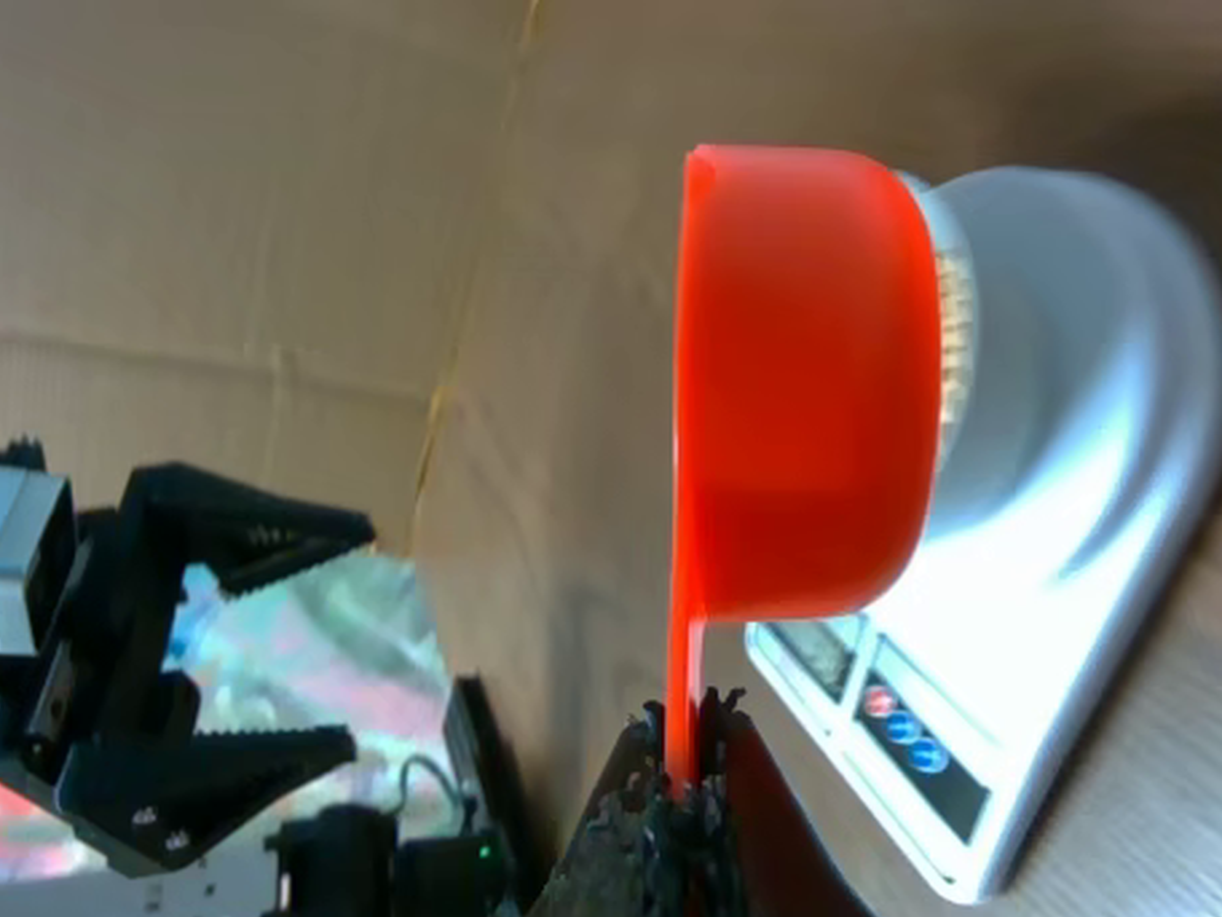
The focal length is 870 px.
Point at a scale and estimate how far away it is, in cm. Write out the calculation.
Location: (944, 685)
Edge pixels: (882, 823), (1118, 187)
Size in the image = √((1118 − 882)² + (823 − 187)²) = 678 px
Real size ≈ 22.0 cm
Depth = focal length × real size ÷ size in the image = 870 × 22.0 ÷ 678 = 28.2 cm
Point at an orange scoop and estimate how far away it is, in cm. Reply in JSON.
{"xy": [807, 384], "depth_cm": 9.1}
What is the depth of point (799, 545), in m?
0.092
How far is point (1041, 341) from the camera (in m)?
0.236
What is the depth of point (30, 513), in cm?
25.1
